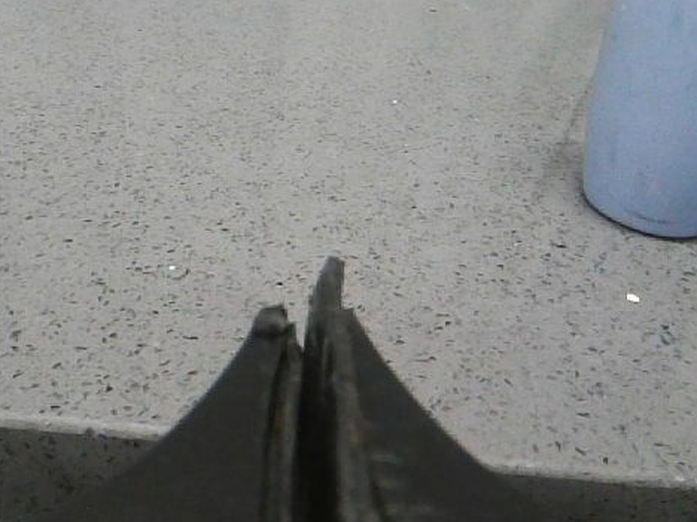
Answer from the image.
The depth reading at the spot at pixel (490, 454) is 196mm.
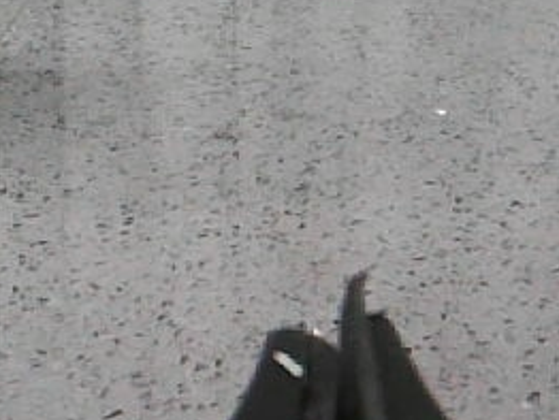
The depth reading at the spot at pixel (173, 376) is 224mm.
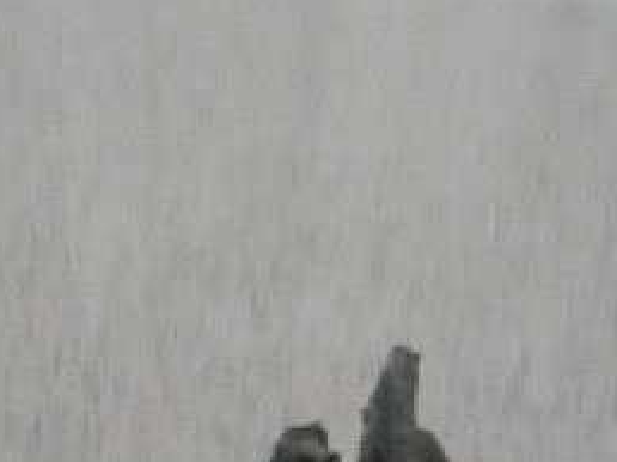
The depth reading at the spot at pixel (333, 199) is 417mm.
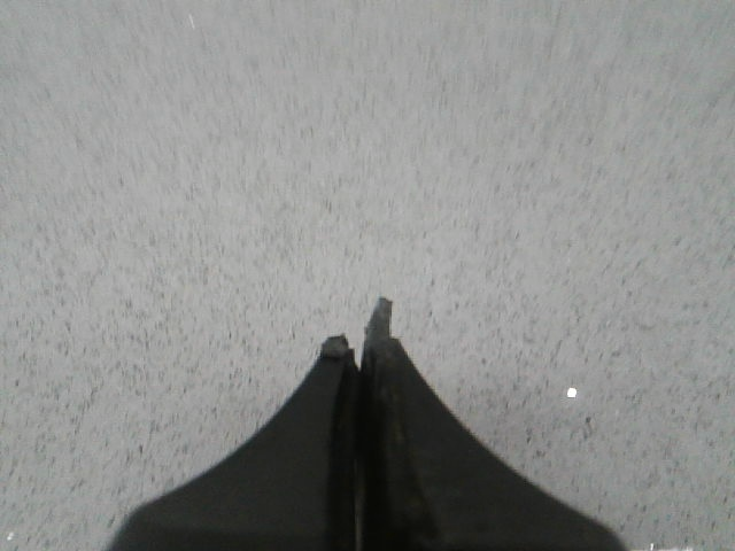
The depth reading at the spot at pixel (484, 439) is 300mm.
